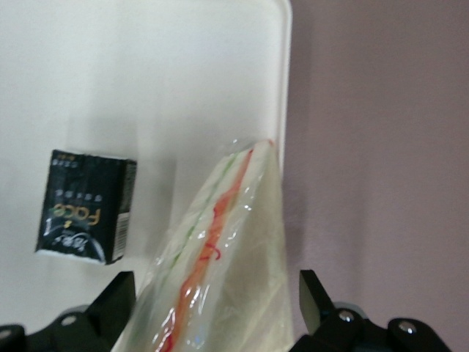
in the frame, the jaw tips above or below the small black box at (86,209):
below
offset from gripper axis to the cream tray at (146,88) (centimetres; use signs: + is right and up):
[-6.3, 11.3]
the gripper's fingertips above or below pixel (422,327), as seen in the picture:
above
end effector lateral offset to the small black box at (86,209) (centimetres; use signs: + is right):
-9.3
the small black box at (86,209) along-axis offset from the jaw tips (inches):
1.5
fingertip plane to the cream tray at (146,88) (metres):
0.082
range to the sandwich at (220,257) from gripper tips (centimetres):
1.9
